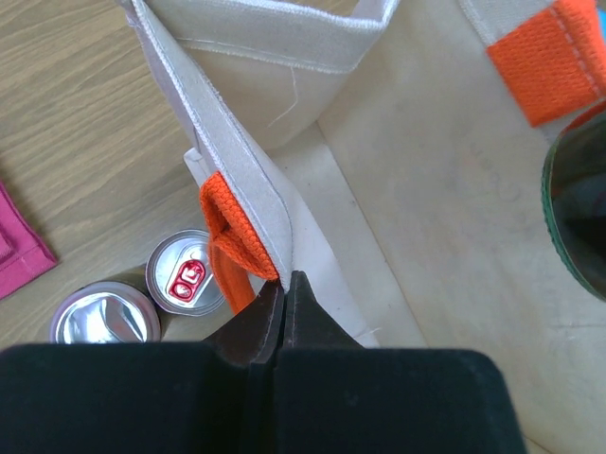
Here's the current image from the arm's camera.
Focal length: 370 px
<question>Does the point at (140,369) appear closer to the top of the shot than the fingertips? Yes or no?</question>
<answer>no</answer>
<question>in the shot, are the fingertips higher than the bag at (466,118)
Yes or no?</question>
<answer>no</answer>
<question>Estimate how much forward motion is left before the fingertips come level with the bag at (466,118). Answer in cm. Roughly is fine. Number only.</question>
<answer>11</answer>
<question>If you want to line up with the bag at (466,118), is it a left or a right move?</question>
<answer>right</answer>
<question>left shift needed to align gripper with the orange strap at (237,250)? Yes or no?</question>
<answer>yes</answer>
